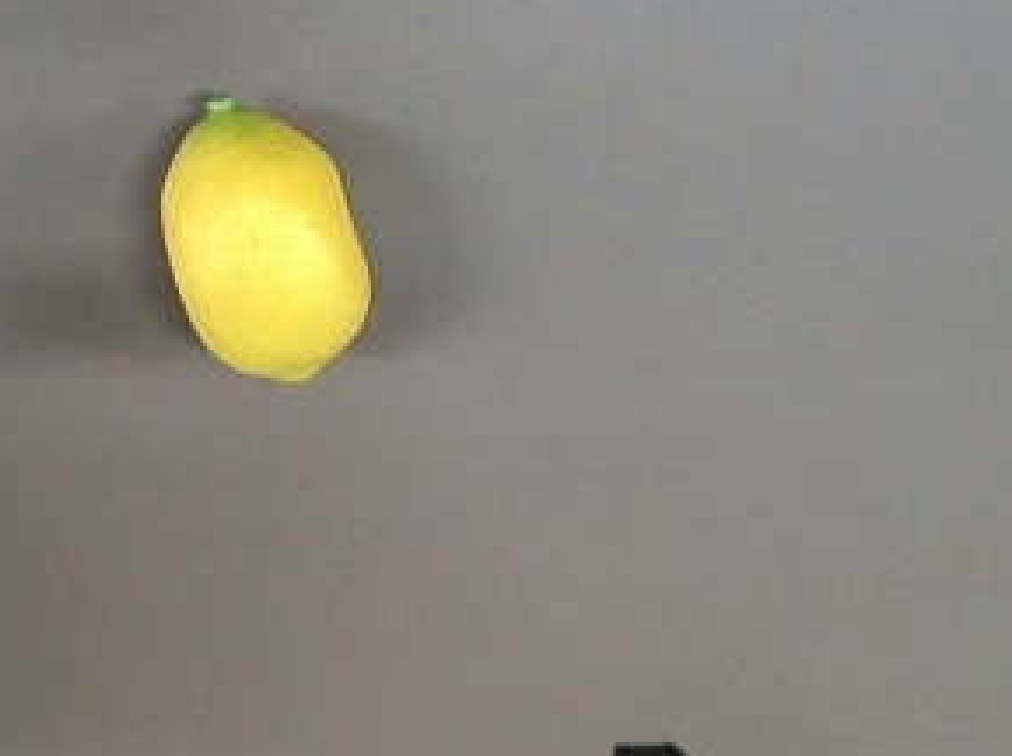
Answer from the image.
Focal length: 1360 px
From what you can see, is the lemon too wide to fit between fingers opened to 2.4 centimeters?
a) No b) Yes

b

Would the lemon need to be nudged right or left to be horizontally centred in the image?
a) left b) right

b

